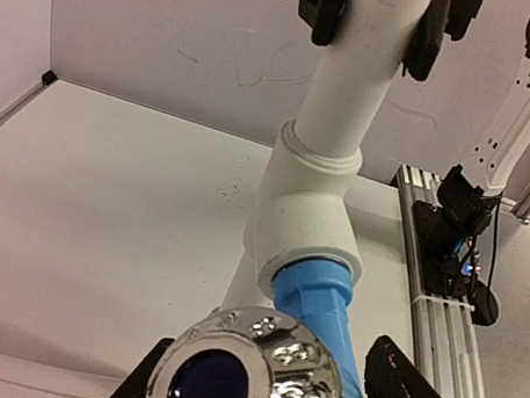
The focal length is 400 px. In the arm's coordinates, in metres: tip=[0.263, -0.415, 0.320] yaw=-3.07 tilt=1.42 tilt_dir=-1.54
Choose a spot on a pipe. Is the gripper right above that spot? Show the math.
Pipe: at (313, 290)
Where the gripper would land: (280, 353)
Error right in the image ≈ 0.014 m
Error up in the image ≈ 0.030 m
Image right, in the arm's axes = (cos(yaw), sin(yaw)) = (cos(-3.07), sin(-3.07)) = (-0.997, -0.072)
Image up, in the arm's axes = (-sin(yaw), cos(yaw)) = (0.072, -0.997)
Move = error right × image right + error up × image up = 0.014 × (-0.997, -0.072) + 0.030 × (0.072, -0.997) = (-0.012, -0.031) m
New position = tip + move = (0.263, -0.415) + (-0.012, -0.031) = (0.251, -0.446) m
Distance to move = √((-0.012)² + (-0.031)²) = 0.033 m
Lined up (within 0.02 m)? 0.033 ≥ 0.02, so no
